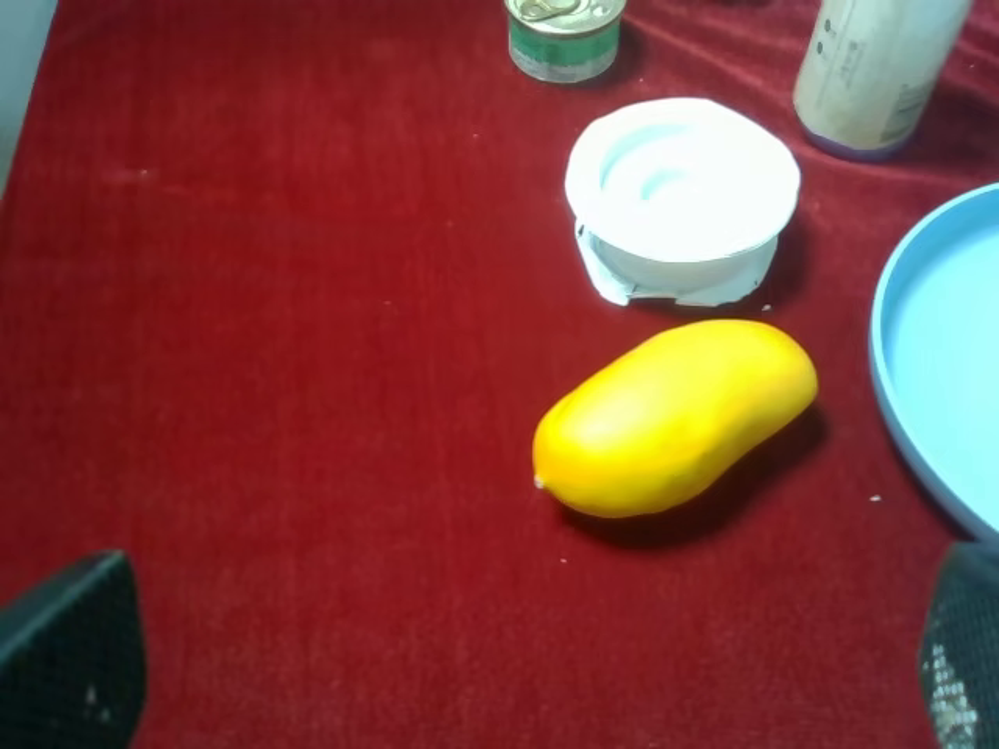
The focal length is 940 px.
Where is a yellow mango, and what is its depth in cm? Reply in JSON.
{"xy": [667, 417], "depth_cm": 34.3}
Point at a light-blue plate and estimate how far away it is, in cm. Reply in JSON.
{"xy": [934, 315], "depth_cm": 42.6}
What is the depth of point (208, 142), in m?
0.486
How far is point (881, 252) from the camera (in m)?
0.454
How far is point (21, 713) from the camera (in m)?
0.087
